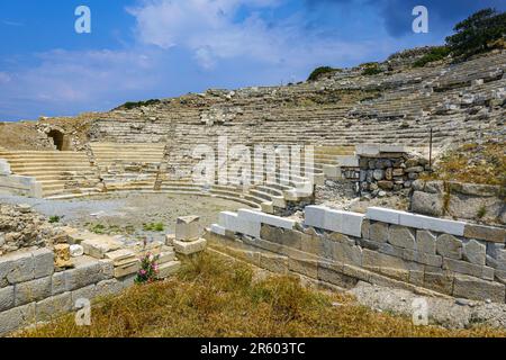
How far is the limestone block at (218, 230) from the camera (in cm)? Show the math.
Edges: (210, 226), (225, 232)
Real size ~ 35.2 cm
Apparent size = sqrt((225 - 210)**2 + (232 - 226)**2) = 16 px
Focal length ~ 330 px
Depth = focal length * real size / apparent size = 330 * 35.2 / 16 = 726.0 cm
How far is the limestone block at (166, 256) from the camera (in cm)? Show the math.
Edges: (157, 262), (175, 257)
Real size ~ 33.4 cm
Apparent size = sqrt((175 - 157)**2 + (262 - 257)**2) = 19 px
Depth = focal length * real size / apparent size = 330 * 33.4 / 19 = 580.1 cm
